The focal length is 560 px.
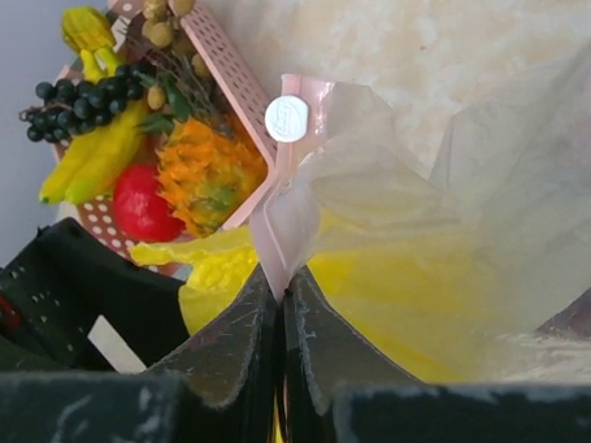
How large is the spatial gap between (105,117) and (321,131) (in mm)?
417

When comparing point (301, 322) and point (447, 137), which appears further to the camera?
point (447, 137)

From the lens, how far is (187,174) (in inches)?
16.88

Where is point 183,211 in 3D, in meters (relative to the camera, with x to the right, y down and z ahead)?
(-0.087, -0.009, 0.438)

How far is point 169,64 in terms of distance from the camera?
0.474 m

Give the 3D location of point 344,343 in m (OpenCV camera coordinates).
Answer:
(0.008, 0.019, 0.091)

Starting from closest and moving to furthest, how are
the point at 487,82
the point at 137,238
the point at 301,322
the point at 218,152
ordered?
the point at 301,322 → the point at 487,82 → the point at 218,152 → the point at 137,238

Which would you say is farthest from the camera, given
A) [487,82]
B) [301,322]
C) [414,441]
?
[487,82]

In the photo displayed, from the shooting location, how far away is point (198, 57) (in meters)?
0.464

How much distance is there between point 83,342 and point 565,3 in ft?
1.183

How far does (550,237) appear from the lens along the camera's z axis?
34.3 cm

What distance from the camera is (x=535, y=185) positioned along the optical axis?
36.1cm

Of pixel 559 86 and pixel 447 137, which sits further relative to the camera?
pixel 447 137

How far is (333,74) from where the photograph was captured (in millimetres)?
478

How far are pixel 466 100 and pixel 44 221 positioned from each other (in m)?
0.592

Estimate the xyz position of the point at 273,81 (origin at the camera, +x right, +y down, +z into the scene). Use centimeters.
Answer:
(-2.0, -13.1, 51.7)

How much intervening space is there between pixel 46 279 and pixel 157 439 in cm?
25.3

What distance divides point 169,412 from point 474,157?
0.386m

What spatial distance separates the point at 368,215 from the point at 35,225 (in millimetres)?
687

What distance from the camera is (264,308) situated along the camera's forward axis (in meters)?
0.106

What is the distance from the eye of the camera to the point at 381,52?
1.478 feet

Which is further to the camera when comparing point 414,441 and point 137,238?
point 137,238

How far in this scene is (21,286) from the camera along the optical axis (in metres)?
0.245
